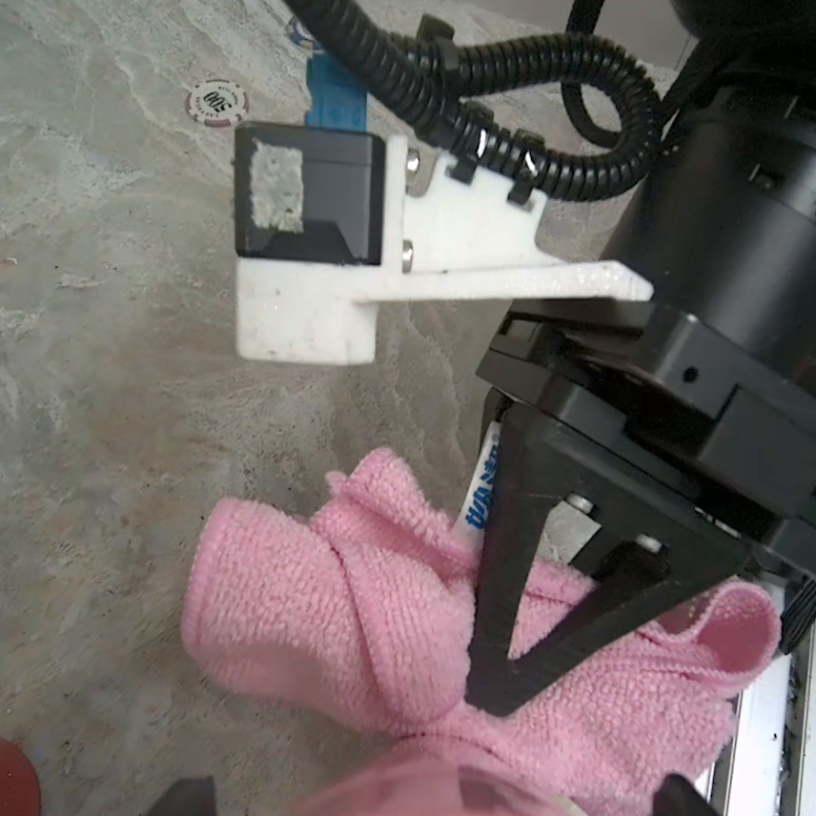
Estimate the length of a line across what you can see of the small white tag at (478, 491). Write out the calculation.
Real size ≈ 3.1 cm
Edges: (465, 540), (498, 424)
Size in pixels = √((498 − 465)² + (540 − 424)²) = 121 px
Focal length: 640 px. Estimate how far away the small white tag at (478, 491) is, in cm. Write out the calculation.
Depth = focal length × real size / size in pixels = 640 × 3.1 / 121 = 16.4 cm
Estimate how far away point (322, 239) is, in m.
0.136
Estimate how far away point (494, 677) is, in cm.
17.2
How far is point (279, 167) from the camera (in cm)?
13.2
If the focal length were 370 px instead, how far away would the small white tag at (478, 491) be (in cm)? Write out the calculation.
Depth = focal length × real size / size in pixels = 370 × 3.1 / 121 = 9.5 cm
